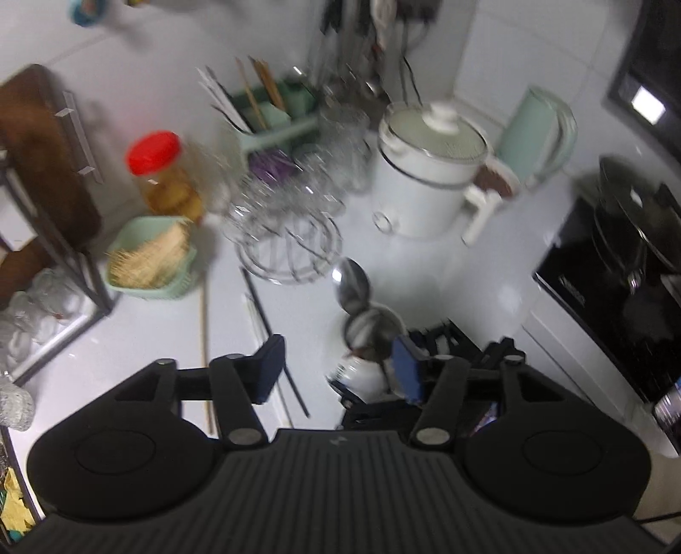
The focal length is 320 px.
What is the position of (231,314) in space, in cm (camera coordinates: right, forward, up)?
(-15.5, 43.9, -6.5)

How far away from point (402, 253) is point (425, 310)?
108 millimetres

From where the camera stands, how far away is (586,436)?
0.156ft

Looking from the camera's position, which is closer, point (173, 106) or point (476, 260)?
point (173, 106)

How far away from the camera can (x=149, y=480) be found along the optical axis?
0.040 metres

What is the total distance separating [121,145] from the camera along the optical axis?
40.4cm

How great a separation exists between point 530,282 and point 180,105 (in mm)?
697

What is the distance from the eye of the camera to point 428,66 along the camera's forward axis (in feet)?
2.565

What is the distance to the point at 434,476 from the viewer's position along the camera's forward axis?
4.7 centimetres

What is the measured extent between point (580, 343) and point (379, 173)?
484mm

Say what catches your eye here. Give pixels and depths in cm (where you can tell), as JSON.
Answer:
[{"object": "red-lidded jar", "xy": [163, 176], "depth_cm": 41.1}, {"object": "ladle", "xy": [351, 283], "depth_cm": 31.7}, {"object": "wooden chopstick", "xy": [204, 348], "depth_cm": 40.2}, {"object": "green toothpick basket", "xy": [151, 257], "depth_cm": 39.5}, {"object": "black stove", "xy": [616, 289]}, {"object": "glass rack", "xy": [286, 221]}]

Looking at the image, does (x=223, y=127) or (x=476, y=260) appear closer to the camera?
(x=223, y=127)

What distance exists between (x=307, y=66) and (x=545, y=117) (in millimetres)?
523

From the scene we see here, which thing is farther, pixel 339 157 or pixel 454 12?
pixel 454 12

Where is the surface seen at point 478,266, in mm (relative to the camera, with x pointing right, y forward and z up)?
(248, 535, 6)

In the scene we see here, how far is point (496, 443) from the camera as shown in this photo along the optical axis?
0.053 m

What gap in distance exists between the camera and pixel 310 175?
1.513 feet

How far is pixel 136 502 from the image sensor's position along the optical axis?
3.5 cm
